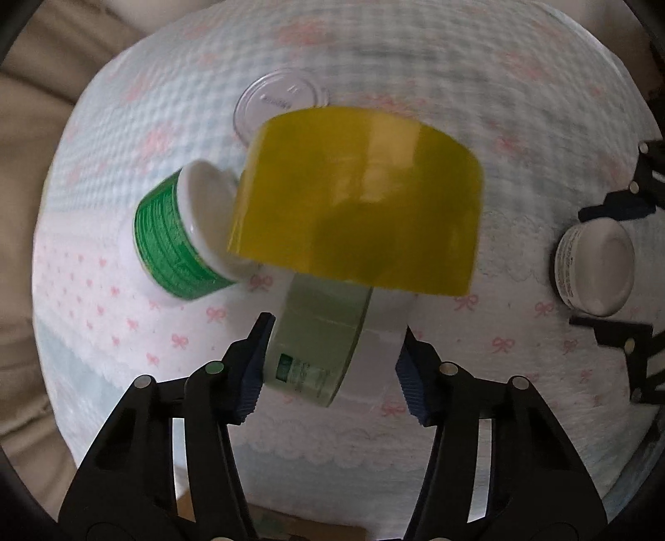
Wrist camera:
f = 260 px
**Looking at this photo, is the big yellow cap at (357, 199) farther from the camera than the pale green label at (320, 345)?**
No.

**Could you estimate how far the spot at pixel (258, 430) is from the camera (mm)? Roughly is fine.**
142 millimeters.

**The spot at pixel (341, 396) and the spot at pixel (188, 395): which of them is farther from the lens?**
The spot at pixel (341, 396).

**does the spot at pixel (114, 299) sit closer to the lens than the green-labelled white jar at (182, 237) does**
No.

